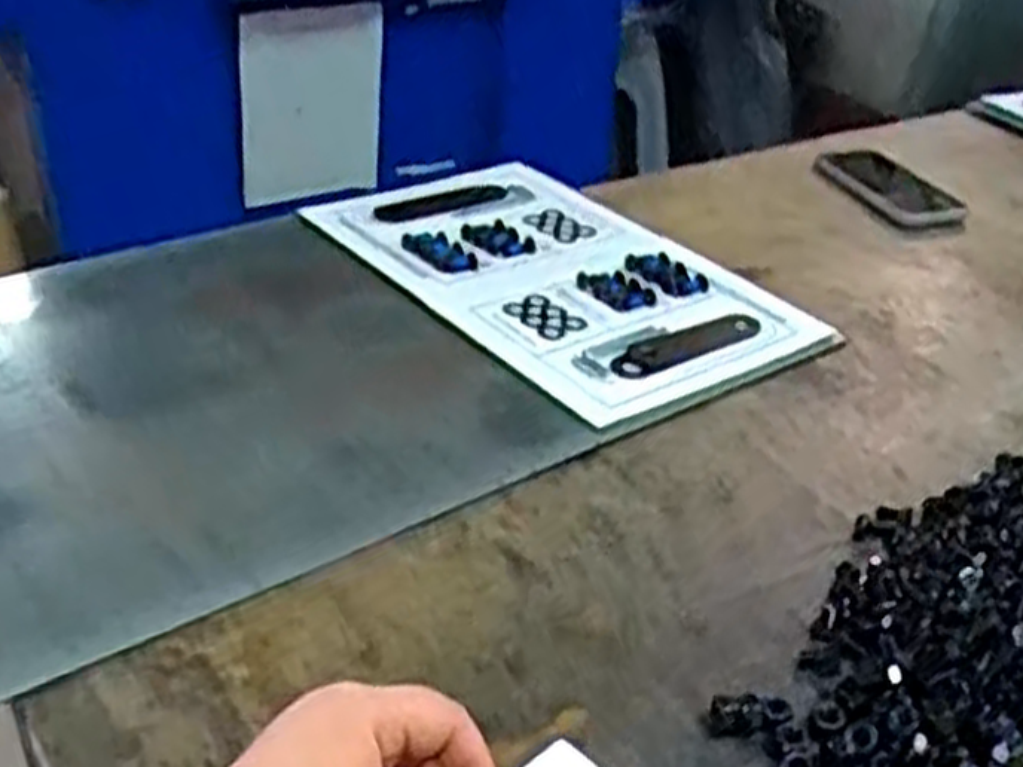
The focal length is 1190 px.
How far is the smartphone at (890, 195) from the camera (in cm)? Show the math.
Opposite edges: (827, 152), (952, 226)
True size across the line of sight ≈ 13.8 cm
Size in the image = √((952 - 827)² + (226 - 152)²) = 145 px
Depth = focal length · true size / size in the image = 1190 · 13.8 / 145 = 113.3 cm
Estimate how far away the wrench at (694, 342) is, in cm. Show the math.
Opposite edges: (610, 370), (757, 320)
True size across the line of sight ≈ 10.8 cm
Size in the image = √((757 - 610)² + (370 - 320)²) = 155 px
Depth = focal length · true size / size in the image = 1190 · 10.8 / 155 = 82.9 cm
